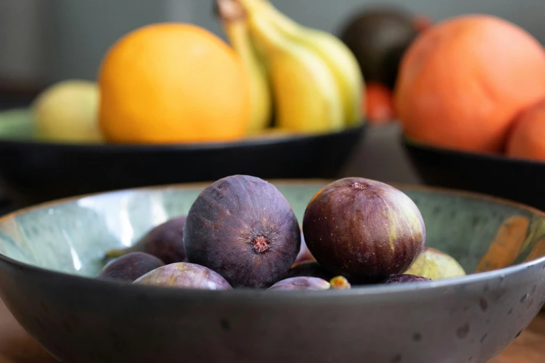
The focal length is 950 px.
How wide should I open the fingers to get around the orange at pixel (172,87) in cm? approximately 9.4 cm
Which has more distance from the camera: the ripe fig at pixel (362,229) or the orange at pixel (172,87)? the orange
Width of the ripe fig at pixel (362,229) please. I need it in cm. approximately 4.5 cm
